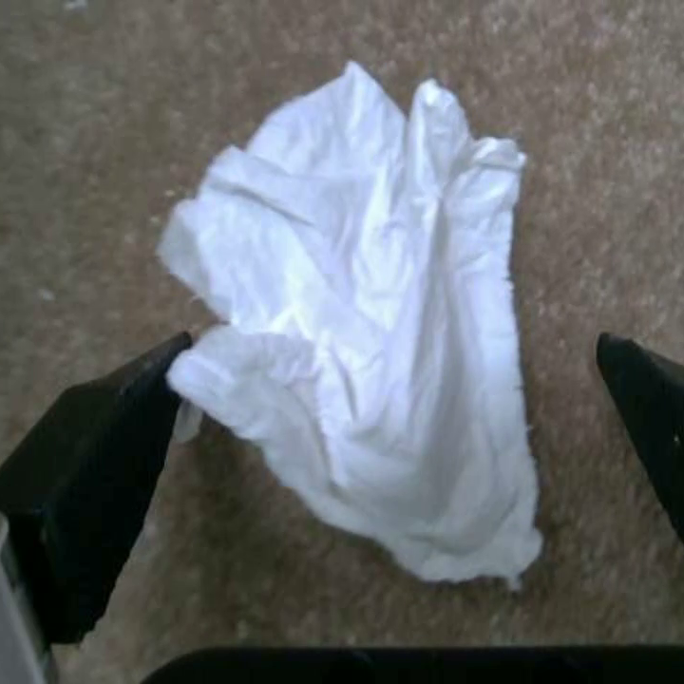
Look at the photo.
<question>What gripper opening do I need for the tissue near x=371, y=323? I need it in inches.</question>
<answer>2.9 inches</answer>
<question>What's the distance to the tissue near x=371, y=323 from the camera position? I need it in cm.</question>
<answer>11.0 centimeters</answer>
